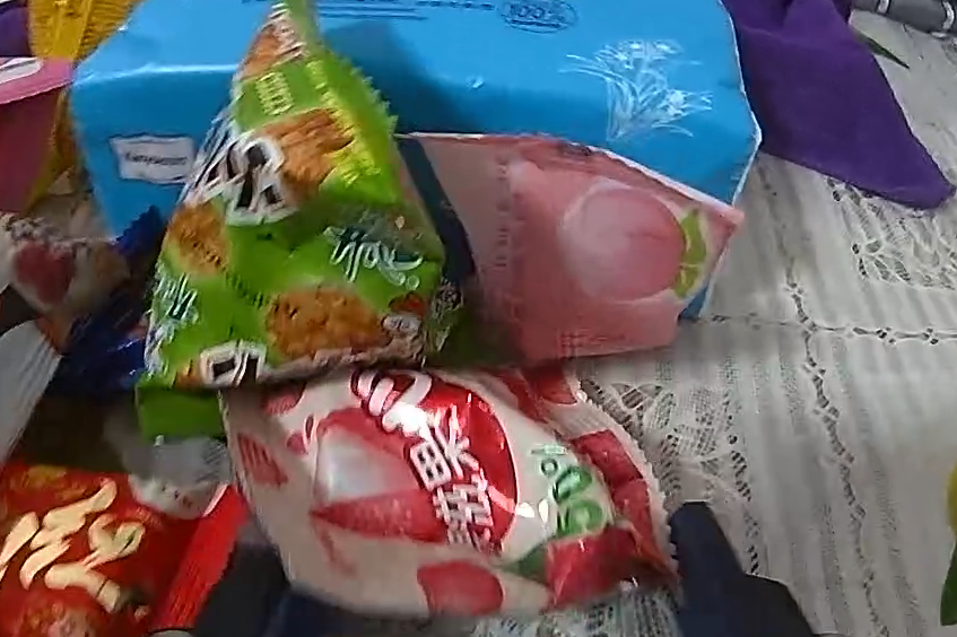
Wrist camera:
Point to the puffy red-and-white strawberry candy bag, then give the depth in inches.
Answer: (445,495), 3.8 inches
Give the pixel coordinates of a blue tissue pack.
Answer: (423,77)
